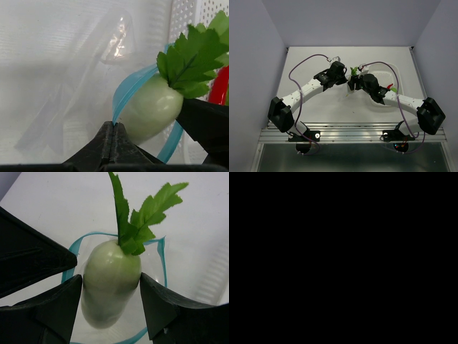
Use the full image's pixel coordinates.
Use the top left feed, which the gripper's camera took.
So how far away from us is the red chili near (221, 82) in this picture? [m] 0.408m
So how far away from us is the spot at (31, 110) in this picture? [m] 0.283m
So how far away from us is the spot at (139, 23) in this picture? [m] 0.342m
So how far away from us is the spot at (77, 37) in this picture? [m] 0.302m
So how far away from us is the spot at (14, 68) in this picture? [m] 0.271m
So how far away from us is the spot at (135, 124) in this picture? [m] 0.153m
